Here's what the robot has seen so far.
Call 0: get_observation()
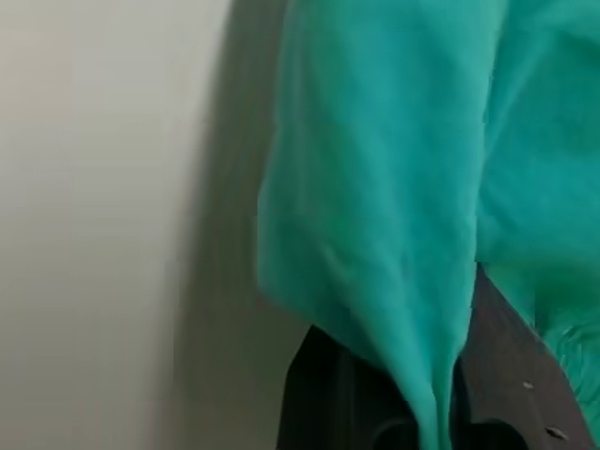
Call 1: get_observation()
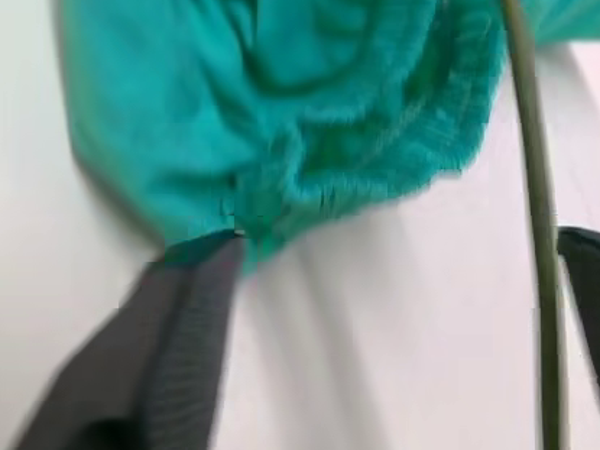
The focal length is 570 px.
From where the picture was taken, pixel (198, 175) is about 14.2 centimeters away.
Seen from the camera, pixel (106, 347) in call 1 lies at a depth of 6.8 centimeters.
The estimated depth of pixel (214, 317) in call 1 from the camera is 8.4 centimeters.
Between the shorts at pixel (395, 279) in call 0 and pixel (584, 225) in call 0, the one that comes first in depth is the shorts at pixel (395, 279) in call 0.
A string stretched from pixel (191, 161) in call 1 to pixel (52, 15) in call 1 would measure 4.9 centimeters.
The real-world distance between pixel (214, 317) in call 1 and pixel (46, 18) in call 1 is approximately 9.6 centimeters.
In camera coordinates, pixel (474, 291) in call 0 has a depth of 6.9 centimeters.
